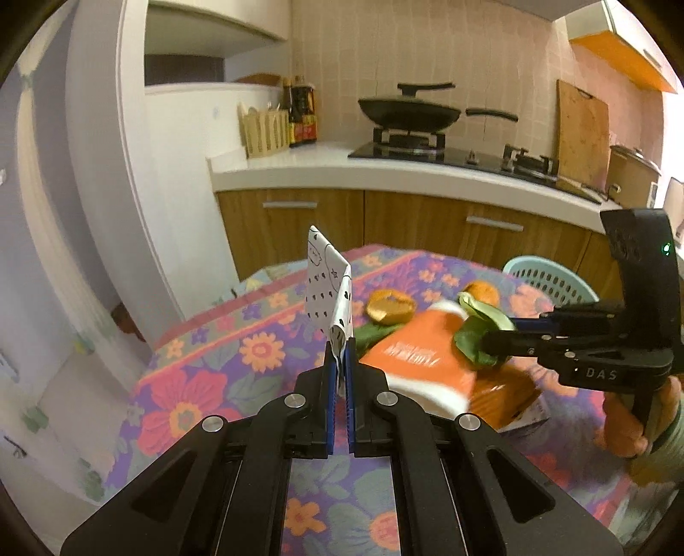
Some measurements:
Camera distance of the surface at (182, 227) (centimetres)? 51.8
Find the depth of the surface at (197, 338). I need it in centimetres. 28.4
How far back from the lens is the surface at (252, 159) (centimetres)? 67.6
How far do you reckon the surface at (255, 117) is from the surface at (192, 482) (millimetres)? 803
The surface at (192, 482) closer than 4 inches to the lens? Yes
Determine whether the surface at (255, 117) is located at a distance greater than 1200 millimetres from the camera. No
